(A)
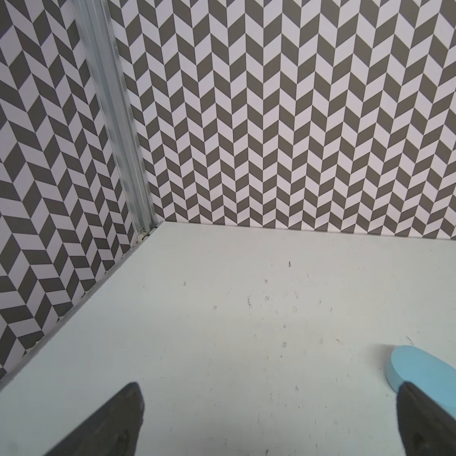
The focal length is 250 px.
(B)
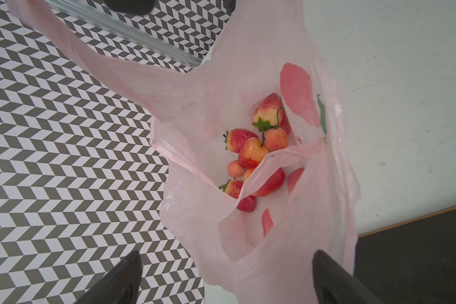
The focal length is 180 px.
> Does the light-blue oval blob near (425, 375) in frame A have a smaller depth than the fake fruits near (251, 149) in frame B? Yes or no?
Yes
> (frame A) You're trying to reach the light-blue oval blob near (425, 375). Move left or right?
Right
